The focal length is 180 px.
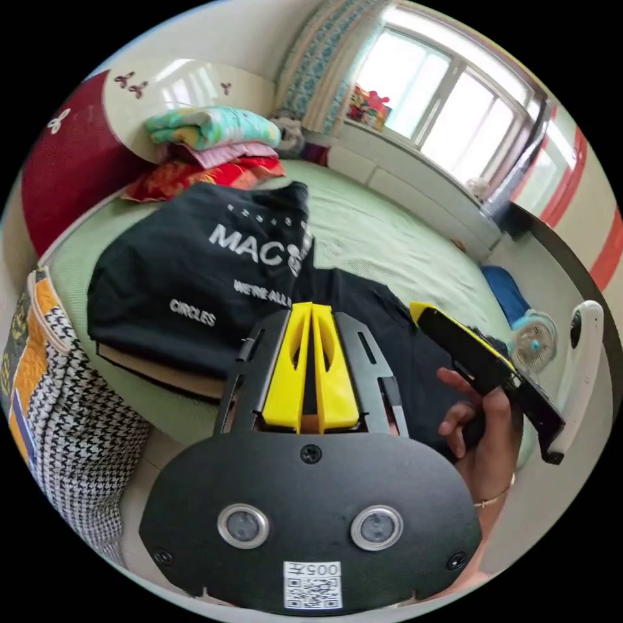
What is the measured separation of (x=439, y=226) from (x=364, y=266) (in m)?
1.62

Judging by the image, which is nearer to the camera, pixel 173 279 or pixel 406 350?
pixel 173 279

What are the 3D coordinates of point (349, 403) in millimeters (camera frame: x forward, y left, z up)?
(69, -14, -35)

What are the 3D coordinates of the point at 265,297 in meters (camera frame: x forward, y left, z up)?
(0.295, 0.083, 0.032)

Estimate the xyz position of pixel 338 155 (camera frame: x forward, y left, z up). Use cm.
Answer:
(130.8, -22.3, 152.9)

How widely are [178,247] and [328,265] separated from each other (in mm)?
404

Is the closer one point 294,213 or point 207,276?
point 207,276

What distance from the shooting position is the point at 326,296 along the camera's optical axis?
1.521 feet

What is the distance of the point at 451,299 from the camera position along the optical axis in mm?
708

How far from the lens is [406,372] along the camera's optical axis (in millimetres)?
417

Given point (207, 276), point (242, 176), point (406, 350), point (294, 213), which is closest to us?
point (207, 276)

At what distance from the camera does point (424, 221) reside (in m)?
1.48

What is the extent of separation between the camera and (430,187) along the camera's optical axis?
1258mm

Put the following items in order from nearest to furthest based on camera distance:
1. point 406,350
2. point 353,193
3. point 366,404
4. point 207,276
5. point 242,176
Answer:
1. point 366,404
2. point 207,276
3. point 406,350
4. point 242,176
5. point 353,193

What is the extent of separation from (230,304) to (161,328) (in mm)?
110

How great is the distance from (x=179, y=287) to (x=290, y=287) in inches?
7.42

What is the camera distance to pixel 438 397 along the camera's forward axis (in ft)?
1.31

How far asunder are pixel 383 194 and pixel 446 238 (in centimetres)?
80.5

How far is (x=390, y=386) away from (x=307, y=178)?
1.39 metres

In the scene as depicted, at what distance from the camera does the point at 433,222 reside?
149.4 cm

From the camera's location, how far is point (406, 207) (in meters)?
1.49

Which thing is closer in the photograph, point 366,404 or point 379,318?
point 366,404

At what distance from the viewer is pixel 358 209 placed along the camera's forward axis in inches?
37.27
